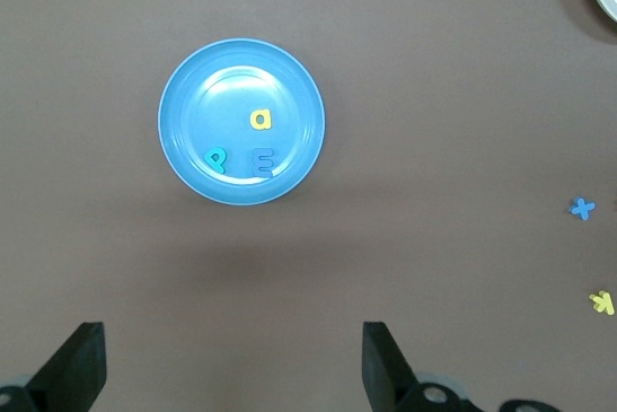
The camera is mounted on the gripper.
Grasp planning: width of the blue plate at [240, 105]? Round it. 20 centimetres
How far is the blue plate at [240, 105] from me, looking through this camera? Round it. 54 centimetres
